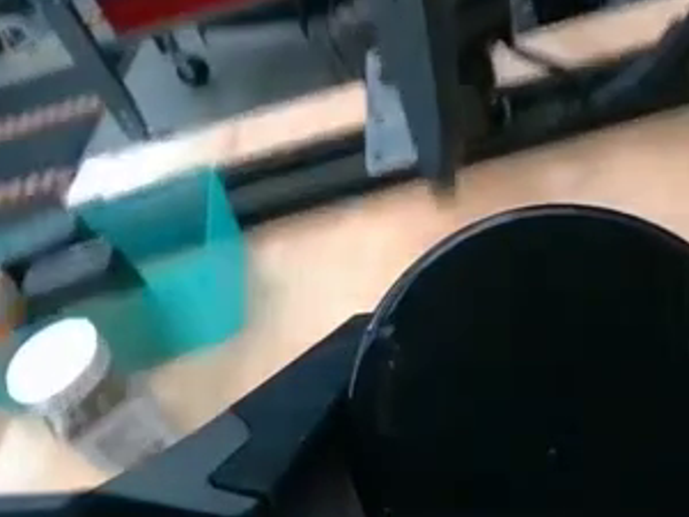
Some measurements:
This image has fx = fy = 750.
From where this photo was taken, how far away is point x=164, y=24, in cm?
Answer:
223.8 cm.
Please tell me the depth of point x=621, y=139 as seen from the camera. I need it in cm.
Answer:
51.4 cm.
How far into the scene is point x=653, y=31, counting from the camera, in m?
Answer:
0.591 m.
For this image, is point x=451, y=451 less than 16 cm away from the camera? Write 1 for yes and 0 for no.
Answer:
1
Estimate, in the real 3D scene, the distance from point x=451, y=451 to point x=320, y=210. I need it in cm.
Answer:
50.9 cm.
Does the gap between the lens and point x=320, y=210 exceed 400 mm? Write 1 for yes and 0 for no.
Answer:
1
